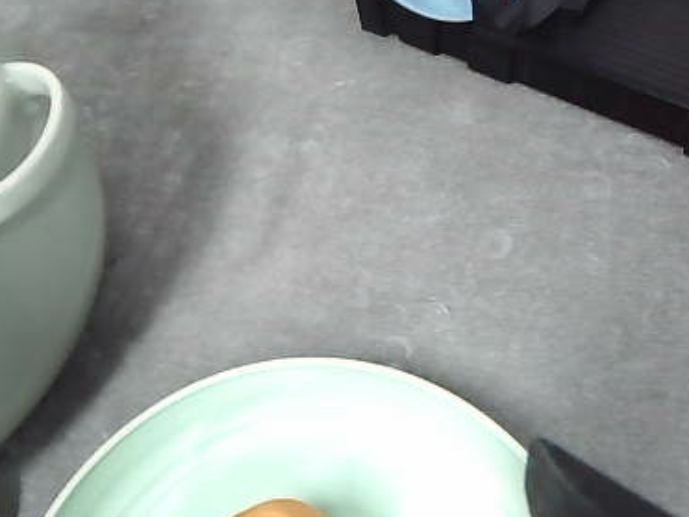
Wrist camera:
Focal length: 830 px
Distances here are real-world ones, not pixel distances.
pixel 165,167 to pixel 147,503 dist: 180 mm
the plate at 406,441 to pixel 356,115 dist: 178 mm
pixel 538,45 to pixel 676,243 dist: 109 mm
pixel 232,504 to pixel 108,397 dist: 80 mm
